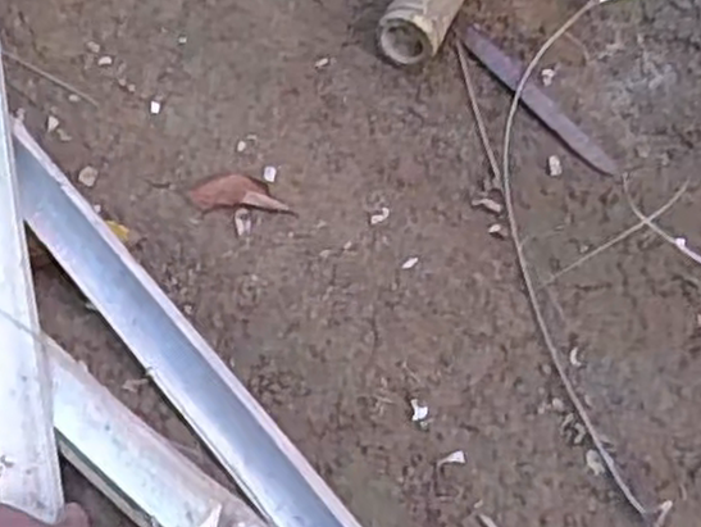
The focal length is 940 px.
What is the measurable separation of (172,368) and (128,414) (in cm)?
4.6

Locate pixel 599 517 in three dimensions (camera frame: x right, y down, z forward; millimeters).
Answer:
(174, 179, 687)

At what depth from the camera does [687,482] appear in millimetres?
700

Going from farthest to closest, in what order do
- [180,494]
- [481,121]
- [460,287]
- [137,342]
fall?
[481,121] > [460,287] > [137,342] > [180,494]

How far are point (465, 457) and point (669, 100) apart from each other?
392 millimetres

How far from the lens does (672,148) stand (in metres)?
0.851

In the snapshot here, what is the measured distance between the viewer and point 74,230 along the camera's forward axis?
728 millimetres

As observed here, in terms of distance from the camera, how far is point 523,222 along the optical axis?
79.7cm

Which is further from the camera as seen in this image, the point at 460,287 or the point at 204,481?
the point at 460,287

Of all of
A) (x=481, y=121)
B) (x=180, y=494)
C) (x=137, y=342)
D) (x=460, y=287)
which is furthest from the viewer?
(x=481, y=121)

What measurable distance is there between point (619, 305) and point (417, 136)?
22.6cm

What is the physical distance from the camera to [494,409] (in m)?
0.718

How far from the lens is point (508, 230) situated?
0.793 m

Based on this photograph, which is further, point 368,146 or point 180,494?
point 368,146

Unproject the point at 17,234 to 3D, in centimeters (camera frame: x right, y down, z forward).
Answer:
(-25.6, -2.3, 70.5)

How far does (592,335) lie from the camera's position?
0.753 m

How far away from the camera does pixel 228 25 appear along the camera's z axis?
88.6 cm

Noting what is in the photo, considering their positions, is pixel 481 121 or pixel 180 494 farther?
pixel 481 121

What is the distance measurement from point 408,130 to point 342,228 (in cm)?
12.1

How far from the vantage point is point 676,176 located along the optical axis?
835 millimetres

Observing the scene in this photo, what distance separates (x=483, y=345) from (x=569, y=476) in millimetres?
116

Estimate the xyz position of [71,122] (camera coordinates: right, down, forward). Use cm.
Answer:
(-25.3, -12.7, 83.2)

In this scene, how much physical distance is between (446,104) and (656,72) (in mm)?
196
